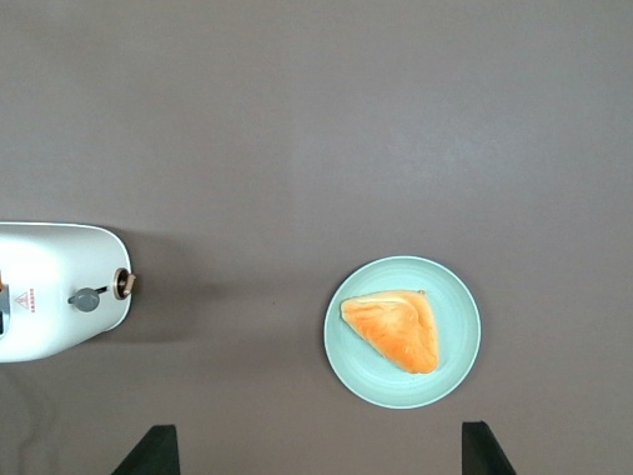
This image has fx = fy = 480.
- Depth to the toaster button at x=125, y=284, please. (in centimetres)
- 60.0 centimetres
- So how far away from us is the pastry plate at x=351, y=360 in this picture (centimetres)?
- 61.6 centimetres
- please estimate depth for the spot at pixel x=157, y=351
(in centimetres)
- 64.5 centimetres
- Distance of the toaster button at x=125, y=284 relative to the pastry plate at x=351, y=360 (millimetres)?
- 295 millimetres
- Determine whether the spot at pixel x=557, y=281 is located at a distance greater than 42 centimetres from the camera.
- yes
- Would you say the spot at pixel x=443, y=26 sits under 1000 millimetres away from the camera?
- yes
